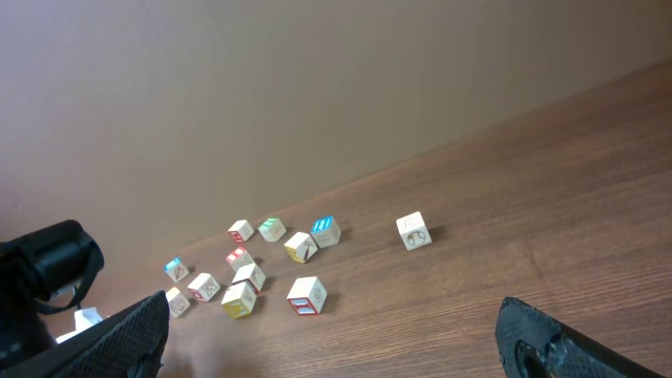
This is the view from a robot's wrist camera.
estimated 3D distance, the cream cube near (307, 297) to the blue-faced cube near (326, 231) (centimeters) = 12.4
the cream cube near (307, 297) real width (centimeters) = 4.0
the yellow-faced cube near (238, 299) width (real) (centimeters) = 4.1
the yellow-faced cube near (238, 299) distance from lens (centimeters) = 42.4
